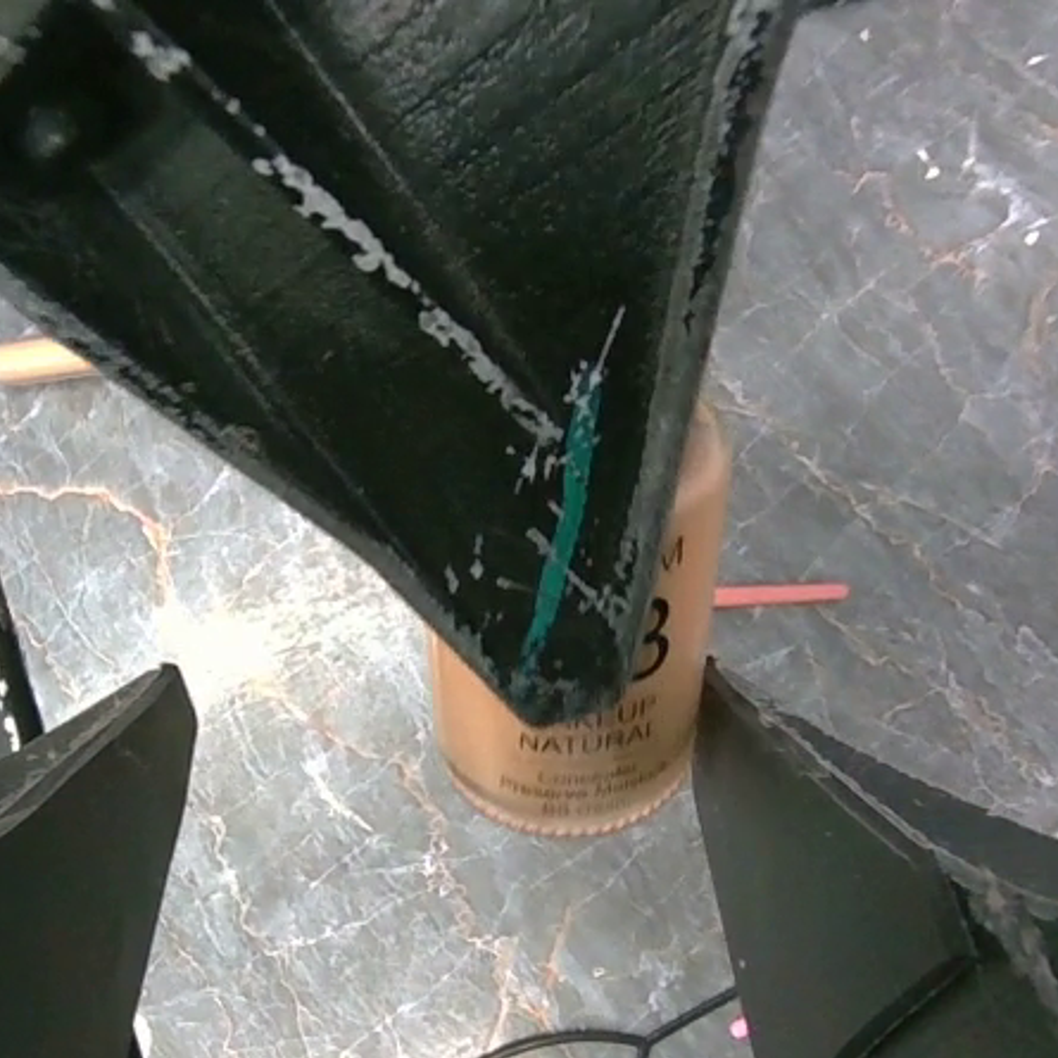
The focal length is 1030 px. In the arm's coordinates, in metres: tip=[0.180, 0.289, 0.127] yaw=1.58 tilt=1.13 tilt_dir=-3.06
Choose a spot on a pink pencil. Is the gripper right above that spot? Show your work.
Pink pencil: at (790, 593)
Where the gripper would land: (512, 746)
Offset right in the picture ≈ 0.071 m
Offset up in the picture ≈ 0.036 m
Picture right, in the arm's axes = (cos(yaw), sin(yaw)) = (cos(1.58), sin(1.58)) = (-0.009, 1.000)
Picture up, in the arm's axes = (-sin(yaw), cos(yaw)) = (-1.000, -0.009)
Move = offset right × picture right + offset up × picture up = 0.071 × (-0.009, 1.000) + 0.036 × (-1.000, -0.009) = (-0.037, 0.071) m
New position = tip + move = (0.180, 0.289) + (-0.037, 0.071) = (0.143, 0.360) m
Length of the move = √((-0.037)² + 0.071²) = 0.080 m
Lined up (within 0.02 m)? 0.080 ≥ 0.02, so no
